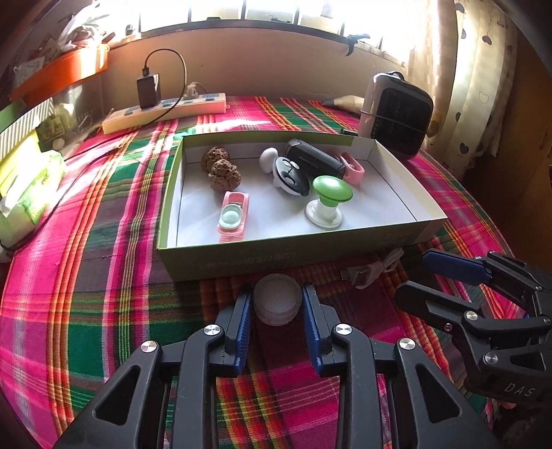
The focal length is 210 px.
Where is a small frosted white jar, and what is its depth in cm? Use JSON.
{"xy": [277, 304], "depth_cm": 10.8}
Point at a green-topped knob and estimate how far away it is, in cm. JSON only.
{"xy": [331, 199], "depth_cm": 15.2}
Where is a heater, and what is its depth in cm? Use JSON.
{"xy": [395, 114], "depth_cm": 24.2}
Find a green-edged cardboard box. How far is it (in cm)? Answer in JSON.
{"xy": [293, 257], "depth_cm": 13.4}
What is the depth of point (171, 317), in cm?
11.2
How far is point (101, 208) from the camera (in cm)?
16.0
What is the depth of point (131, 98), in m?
0.38
